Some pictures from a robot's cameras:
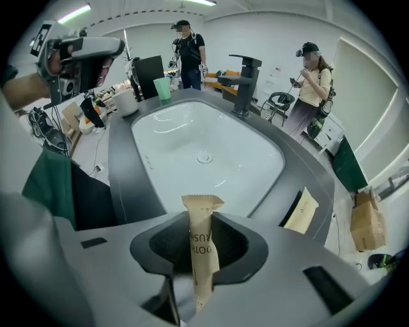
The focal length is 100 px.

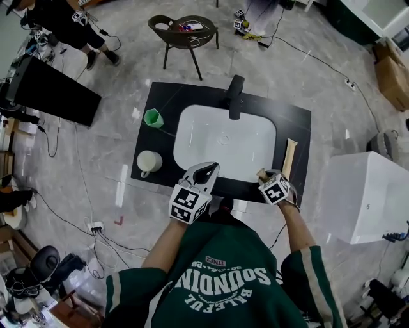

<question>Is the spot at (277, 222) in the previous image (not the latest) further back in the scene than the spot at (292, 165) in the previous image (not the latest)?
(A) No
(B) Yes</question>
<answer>(A) No</answer>
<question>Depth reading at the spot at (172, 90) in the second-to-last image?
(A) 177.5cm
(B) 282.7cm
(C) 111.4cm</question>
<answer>(B) 282.7cm</answer>
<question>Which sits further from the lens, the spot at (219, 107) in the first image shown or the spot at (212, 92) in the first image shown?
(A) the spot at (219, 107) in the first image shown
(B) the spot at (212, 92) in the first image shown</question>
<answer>(B) the spot at (212, 92) in the first image shown</answer>
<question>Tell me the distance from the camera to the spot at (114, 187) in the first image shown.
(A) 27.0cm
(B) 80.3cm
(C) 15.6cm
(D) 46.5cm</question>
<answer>(C) 15.6cm</answer>
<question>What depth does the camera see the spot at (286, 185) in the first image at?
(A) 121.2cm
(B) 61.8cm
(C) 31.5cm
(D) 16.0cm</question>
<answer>(D) 16.0cm</answer>
